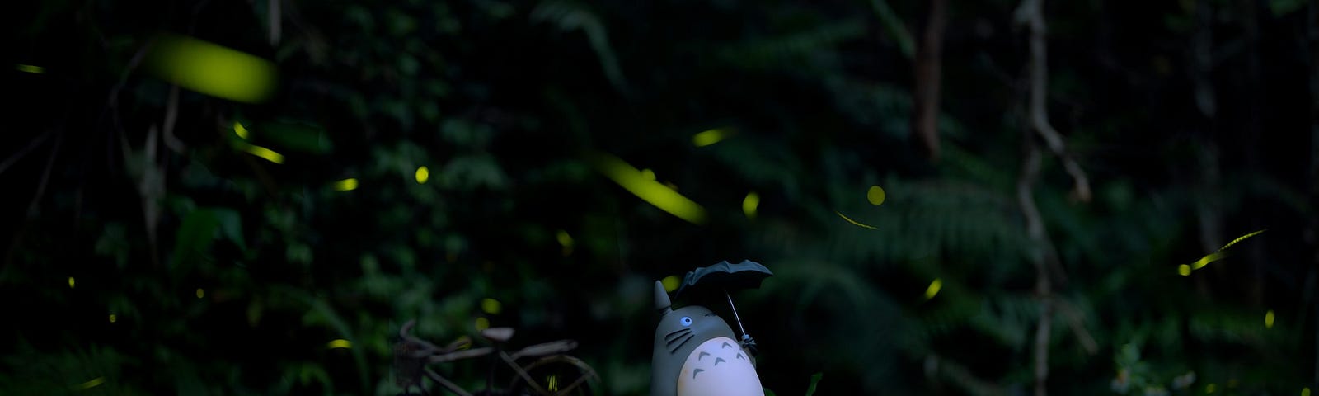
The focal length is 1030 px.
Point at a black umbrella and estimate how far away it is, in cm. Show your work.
Position in the image: (727, 281)
Edges: (687, 274), (758, 287)
Apparent size = √((758 − 687)² + (287 − 274)²) = 72 px
Real size ≈ 5.0 cm
Distance = focal length × real size / apparent size = 1030 × 5.0 / 72 = 71.5 cm
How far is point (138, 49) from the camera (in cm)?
95.1
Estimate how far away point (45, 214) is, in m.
0.931
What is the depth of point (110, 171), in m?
0.949
